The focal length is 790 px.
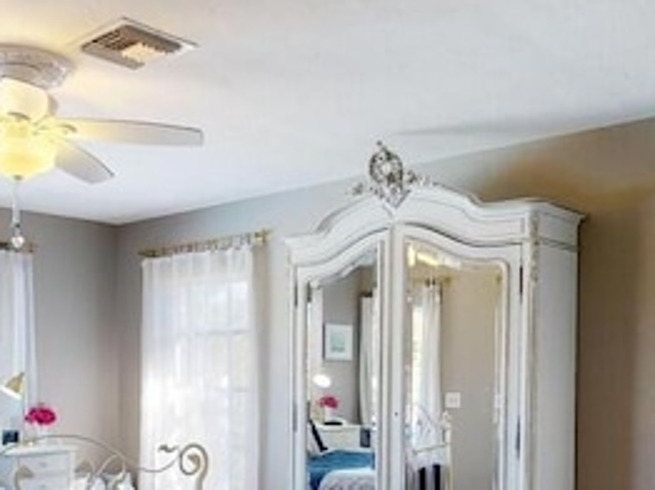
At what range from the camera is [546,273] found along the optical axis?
3.42 metres

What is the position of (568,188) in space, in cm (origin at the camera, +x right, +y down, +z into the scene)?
(102, -21, 378)

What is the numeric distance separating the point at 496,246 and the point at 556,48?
0.88 m

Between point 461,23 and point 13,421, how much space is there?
354 cm

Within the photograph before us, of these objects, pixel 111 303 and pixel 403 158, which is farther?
pixel 111 303

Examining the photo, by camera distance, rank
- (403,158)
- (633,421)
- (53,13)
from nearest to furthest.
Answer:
(53,13) → (633,421) → (403,158)

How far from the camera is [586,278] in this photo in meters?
3.67

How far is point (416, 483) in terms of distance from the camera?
11.6ft

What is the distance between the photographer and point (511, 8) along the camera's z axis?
2463mm

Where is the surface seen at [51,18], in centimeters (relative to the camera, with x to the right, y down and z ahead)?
(-79, -64, 227)

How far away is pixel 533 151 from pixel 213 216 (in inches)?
79.4

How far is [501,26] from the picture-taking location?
102 inches

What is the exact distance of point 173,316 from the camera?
16.5 feet

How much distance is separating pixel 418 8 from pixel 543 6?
343mm

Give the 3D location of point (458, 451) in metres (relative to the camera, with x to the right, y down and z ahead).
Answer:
(0.56, 0.91, 3.48)

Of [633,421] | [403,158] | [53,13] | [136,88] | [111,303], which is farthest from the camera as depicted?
[111,303]

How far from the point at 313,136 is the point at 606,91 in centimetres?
114

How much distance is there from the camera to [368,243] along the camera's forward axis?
375cm

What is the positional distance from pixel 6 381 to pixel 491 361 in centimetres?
294

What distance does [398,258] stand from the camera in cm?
366

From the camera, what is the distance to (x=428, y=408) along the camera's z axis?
3562 mm

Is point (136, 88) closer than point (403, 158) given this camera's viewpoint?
Yes
